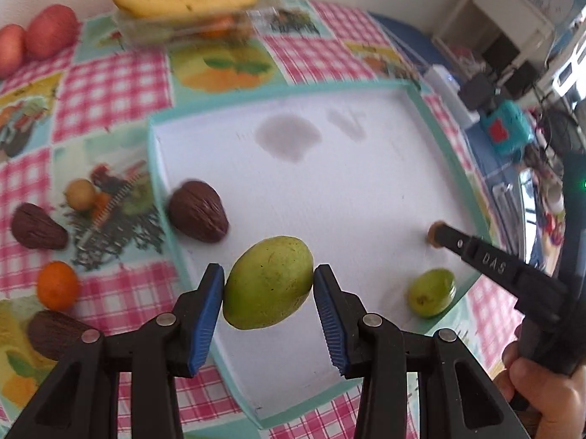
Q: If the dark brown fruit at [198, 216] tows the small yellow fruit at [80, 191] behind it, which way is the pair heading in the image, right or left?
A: right
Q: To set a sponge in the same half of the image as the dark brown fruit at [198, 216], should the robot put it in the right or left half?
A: left
